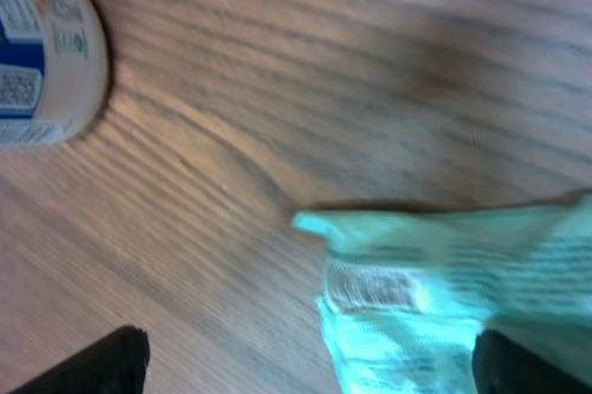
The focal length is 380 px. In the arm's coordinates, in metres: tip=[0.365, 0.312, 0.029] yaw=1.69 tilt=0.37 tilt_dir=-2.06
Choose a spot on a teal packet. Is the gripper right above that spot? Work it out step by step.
Teal packet: pixel (580, 269)
Spot straight below the gripper: (339, 309)
Offset right in the image ≈ 0.064 m
Offset up in the image ≈ 0.018 m
Image right, in the arm's axes = (cos(yaw), sin(yaw)) = (cos(1.69), sin(1.69)) = (-0.119, 0.993)
Image up, in the arm's axes = (-sin(yaw), cos(yaw)) = (-0.993, -0.119)
Move = offset right × image right + offset up × image up = 0.064 × (-0.119, 0.993) + 0.018 × (-0.993, -0.119) = (-0.025, 0.061) m
Target = tip + move = (0.365, 0.312) + (-0.025, 0.061) = (0.340, 0.373) m
Distance to move = √((-0.025)² + 0.061²) = 0.066 m
Lined up (within 0.02 m)? 0.066 ≥ 0.02, so no
